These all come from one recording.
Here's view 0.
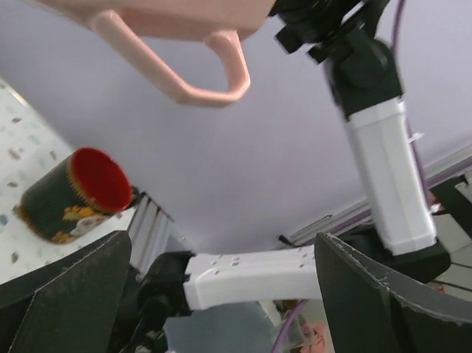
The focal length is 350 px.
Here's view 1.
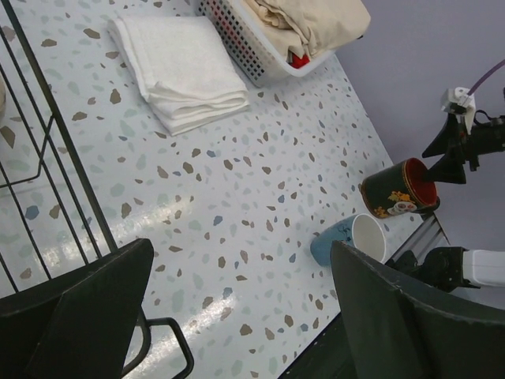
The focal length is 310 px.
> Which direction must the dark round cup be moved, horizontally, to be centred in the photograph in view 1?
Left
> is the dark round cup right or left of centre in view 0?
Left
